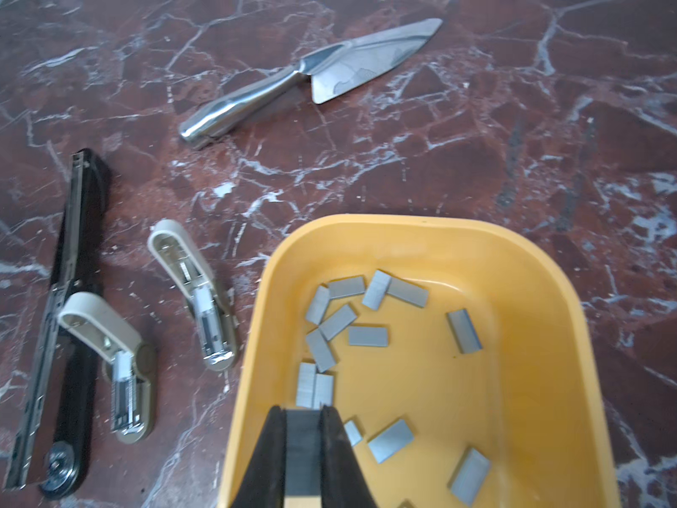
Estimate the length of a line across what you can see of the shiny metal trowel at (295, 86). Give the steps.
Physical size ≈ 29.5 cm
Opposite edges: (181, 136), (441, 23)
Size in the image = √((441 − 181)² + (136 − 23)²) = 283 px
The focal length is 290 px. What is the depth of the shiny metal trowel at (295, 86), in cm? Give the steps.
Depth = focal length × physical size ÷ size in the image = 290 × 29.5 ÷ 283 = 30.2 cm
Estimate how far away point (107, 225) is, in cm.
29.5
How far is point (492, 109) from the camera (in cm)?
26.0
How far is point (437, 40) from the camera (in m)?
0.300
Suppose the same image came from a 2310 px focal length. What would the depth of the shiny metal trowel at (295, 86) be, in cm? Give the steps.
Depth = focal length × physical size ÷ size in the image = 2310 × 29.5 ÷ 283 = 240.8 cm
